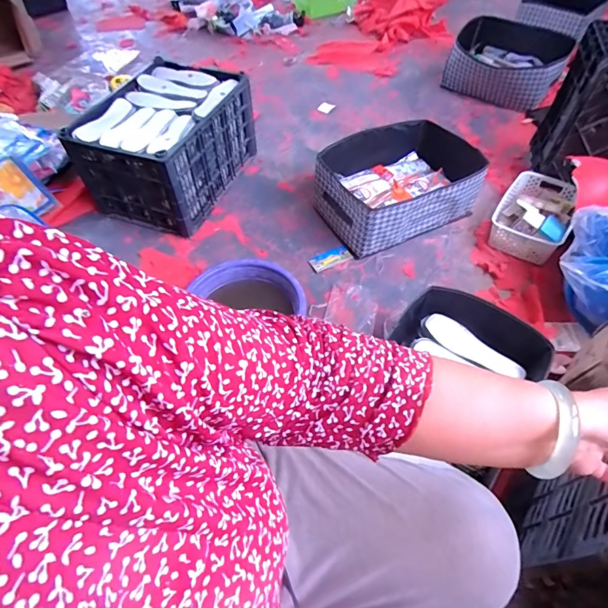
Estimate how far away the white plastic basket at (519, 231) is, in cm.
120.5
